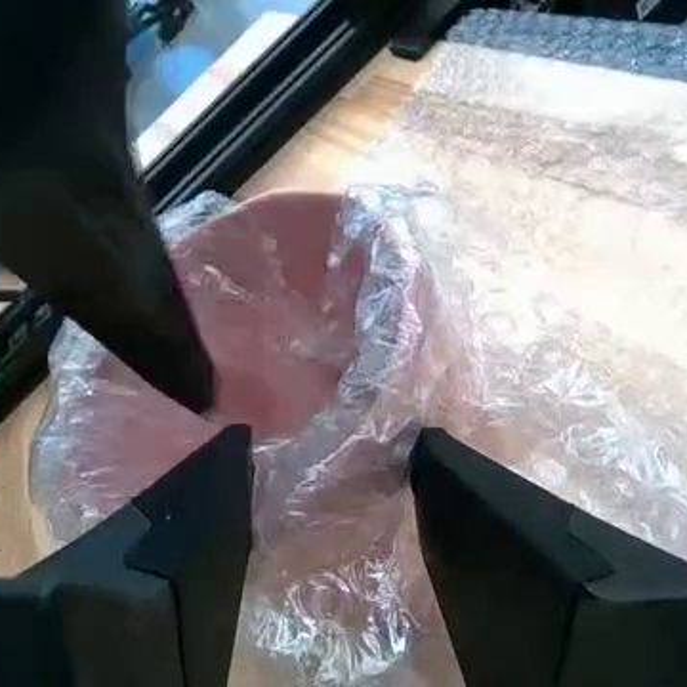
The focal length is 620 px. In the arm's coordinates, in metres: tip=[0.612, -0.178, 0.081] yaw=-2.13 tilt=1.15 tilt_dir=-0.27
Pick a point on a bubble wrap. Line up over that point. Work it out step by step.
Bubble wrap: at (331, 500)
Where the gripper would land: (338, 456)
Error right in the picture ~ -0.005 m
Error up in the picture ~ -0.005 m
Picture right, in the arm's axes = (cos(yaw), sin(yaw)) = (cos(-2.13), sin(-2.13)) = (-0.531, -0.848)
Picture up, in the arm's axes = (-sin(yaw), cos(yaw)) = (0.848, -0.531)
Move = error right * picture right + error up * picture up = -0.005 * (-0.531, -0.848) + (-0.005) * (0.848, -0.531) = (-0.002, 0.007) m
Goal = tip + move = (0.612, -0.178) + (-0.002, 0.007) = (0.610, -0.171) m
Distance to move = sqrt((-0.002)**2 + 0.007**2) = 0.007 m
Lined up before moving (within 0.02 m)? 0.007 < 0.02, so yes
